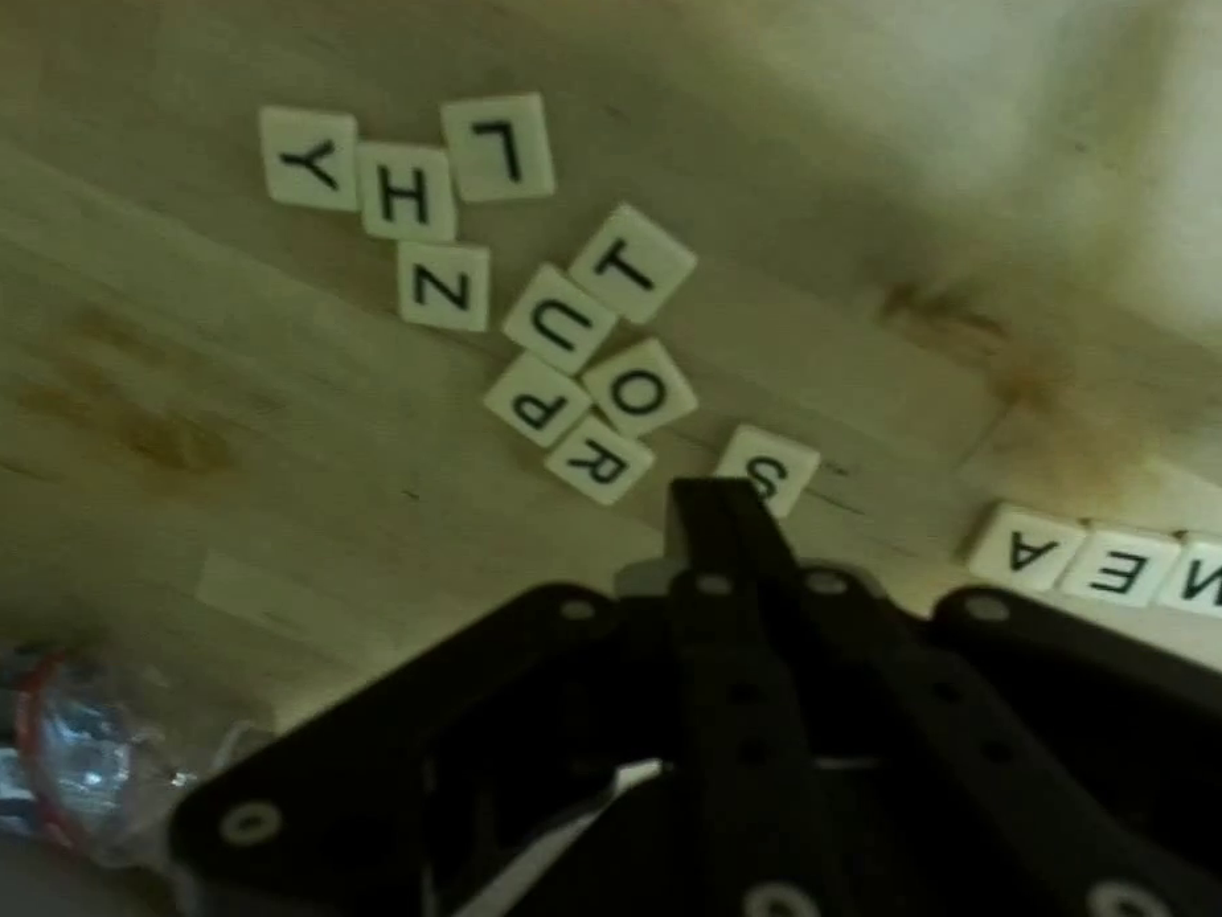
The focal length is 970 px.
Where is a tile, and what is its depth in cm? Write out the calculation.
Location: (634, 263)
Endpoints: (593, 235), (670, 295)
Apparent size = √((670 - 593)² + (295 - 235)²) = 98 px
Actual size ≈ 1.9 cm
Distance = focal length · actual size / apparent size = 970 · 1.9 / 98 = 18.8 cm
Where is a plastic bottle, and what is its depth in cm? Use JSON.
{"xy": [4, 727], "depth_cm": 26.2}
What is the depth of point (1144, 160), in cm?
16.4
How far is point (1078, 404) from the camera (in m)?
0.19
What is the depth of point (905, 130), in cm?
16.9
